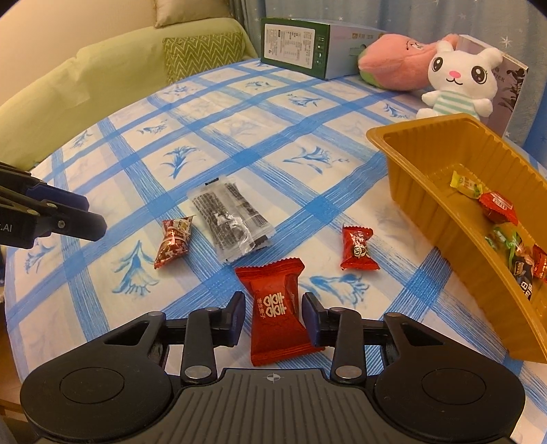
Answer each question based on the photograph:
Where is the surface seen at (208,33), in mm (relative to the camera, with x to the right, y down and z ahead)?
(-330, -977, 1033)

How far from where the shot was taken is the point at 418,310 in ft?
0.553

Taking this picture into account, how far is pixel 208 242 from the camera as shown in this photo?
0.712 ft

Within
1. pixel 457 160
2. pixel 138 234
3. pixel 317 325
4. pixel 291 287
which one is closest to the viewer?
pixel 317 325

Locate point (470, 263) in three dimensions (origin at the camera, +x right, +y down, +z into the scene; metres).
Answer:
(0.155, 0.030, 0.158)

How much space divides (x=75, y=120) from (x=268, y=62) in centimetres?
110.0

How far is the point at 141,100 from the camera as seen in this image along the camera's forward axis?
1.483 feet

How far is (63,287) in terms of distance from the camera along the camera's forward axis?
0.600 ft

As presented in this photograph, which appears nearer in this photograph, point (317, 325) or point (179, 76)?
point (317, 325)

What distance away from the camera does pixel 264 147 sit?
1.008ft

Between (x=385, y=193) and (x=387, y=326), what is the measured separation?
0.203 metres

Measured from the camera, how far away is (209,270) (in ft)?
0.653

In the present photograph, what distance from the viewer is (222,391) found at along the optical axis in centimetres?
4.8

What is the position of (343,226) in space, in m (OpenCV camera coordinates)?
(0.057, 0.003, 0.205)

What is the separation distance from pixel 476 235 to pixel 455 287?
0.068 metres

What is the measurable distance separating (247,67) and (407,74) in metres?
0.364

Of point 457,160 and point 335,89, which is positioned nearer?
point 457,160

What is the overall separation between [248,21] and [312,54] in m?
1.092

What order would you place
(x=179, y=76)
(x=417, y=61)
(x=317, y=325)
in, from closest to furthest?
(x=317, y=325)
(x=417, y=61)
(x=179, y=76)

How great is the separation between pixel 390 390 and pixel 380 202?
22.2 cm

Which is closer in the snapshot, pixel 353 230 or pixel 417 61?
pixel 353 230

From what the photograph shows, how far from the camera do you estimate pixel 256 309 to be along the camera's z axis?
0.142 m

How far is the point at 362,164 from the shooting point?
28.2 centimetres
